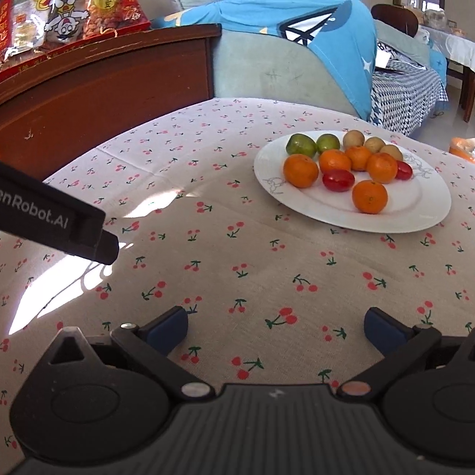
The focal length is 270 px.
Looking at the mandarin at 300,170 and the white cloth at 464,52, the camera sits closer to the mandarin.
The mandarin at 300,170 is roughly 3 cm across.
